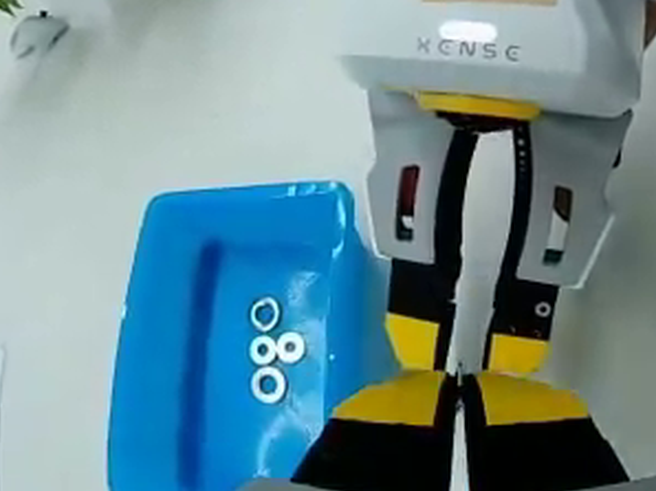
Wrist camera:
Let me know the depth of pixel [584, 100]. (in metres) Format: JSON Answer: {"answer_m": 0.077}
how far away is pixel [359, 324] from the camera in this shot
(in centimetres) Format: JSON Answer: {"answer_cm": 23.5}
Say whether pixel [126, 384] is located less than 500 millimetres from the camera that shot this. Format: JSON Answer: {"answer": true}
